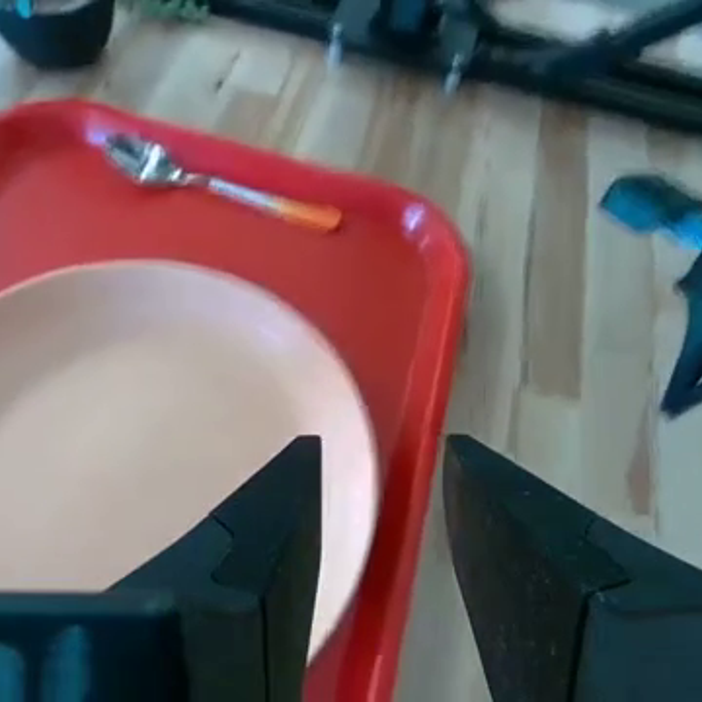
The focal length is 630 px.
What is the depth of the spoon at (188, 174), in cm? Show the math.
Real size ≈ 17.5 cm
Endpoints: (106, 151), (340, 218)
Size in the image = √((340 - 106)² + (218 - 151)²) = 243 px
Distance = focal length · real size / size in the image = 630 · 17.5 / 243 = 45.4 cm
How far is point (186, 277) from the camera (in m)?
0.37
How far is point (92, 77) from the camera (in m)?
0.51
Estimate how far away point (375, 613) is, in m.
0.31
